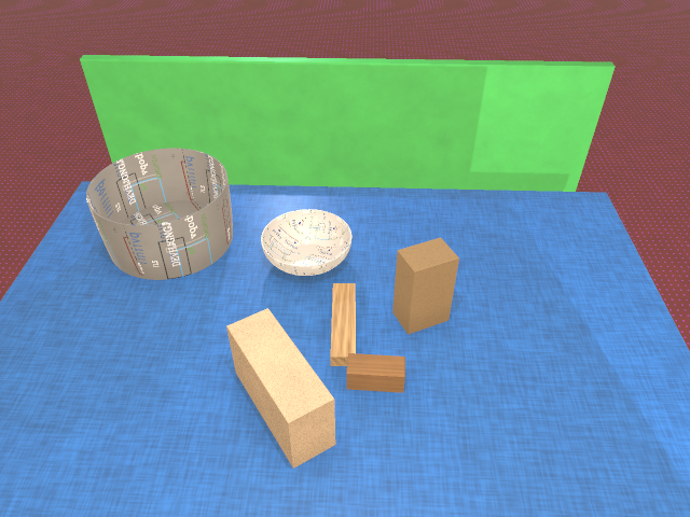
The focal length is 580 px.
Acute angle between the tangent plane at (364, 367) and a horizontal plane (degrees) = 0
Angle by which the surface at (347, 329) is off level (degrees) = 0
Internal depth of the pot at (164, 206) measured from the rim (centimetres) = 10.4
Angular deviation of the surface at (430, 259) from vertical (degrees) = 90
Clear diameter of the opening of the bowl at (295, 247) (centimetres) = 13.8
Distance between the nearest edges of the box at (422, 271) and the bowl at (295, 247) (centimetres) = 10.4
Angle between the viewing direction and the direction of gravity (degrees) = 49
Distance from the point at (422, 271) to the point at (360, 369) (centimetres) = 14.6
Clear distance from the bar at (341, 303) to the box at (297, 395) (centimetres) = 5.5
